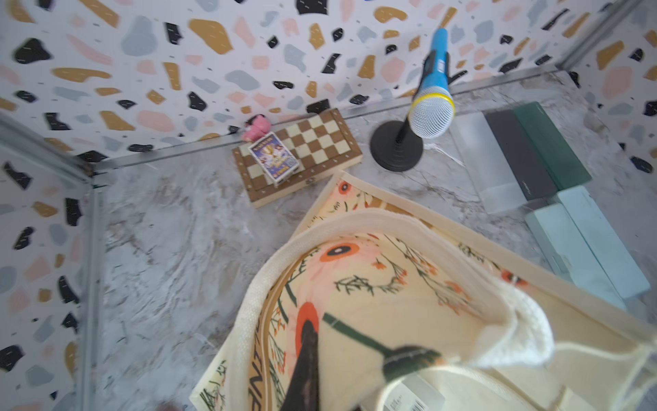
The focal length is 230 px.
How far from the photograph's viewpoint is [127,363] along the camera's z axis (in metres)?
0.37

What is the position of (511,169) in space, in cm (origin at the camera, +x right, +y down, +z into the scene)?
(38.2, -8.7, 47.1)

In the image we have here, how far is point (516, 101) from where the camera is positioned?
0.56 metres

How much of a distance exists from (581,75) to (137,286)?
1110mm

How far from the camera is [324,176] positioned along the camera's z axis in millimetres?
472

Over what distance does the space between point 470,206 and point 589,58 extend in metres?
0.51

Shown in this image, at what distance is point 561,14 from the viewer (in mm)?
482

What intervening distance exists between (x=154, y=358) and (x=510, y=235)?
2.204 feet

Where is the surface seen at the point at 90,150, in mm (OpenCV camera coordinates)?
(-471, -121, 463)

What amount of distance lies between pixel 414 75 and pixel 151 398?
0.76 metres

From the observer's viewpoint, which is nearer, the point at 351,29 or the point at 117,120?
the point at 351,29

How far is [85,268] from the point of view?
44.5 cm

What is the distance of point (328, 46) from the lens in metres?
0.41

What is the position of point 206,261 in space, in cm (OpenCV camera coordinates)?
(-21.8, 8.1, 42.4)

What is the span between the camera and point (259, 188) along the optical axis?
438 mm

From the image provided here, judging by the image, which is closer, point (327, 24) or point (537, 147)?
point (327, 24)

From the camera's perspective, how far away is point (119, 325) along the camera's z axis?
0.39 m

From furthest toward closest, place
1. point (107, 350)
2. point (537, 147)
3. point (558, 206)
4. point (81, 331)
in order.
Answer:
point (537, 147) → point (558, 206) → point (81, 331) → point (107, 350)

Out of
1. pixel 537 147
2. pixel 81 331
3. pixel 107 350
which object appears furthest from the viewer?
pixel 537 147

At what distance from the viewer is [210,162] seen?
486mm

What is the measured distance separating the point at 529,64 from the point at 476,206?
0.42m

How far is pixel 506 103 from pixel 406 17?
337 mm
